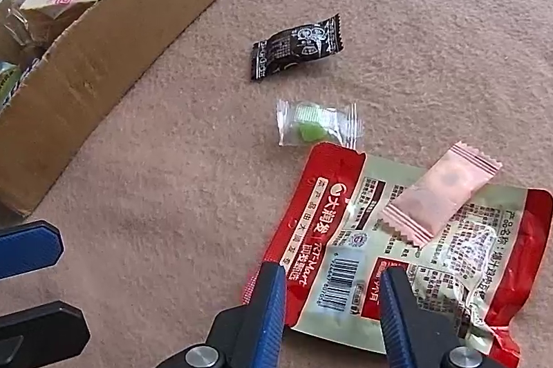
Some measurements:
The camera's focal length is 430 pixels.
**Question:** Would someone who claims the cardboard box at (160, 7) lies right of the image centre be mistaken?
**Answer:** Yes.

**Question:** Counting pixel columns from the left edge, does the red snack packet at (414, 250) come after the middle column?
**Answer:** Yes.

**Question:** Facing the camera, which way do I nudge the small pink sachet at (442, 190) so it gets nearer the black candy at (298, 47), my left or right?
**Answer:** Right.

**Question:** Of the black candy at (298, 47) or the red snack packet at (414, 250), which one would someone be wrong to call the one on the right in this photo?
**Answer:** The black candy.

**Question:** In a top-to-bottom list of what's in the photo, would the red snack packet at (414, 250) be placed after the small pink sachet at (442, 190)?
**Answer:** Yes.

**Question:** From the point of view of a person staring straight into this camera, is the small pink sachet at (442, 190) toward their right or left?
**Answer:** Left.

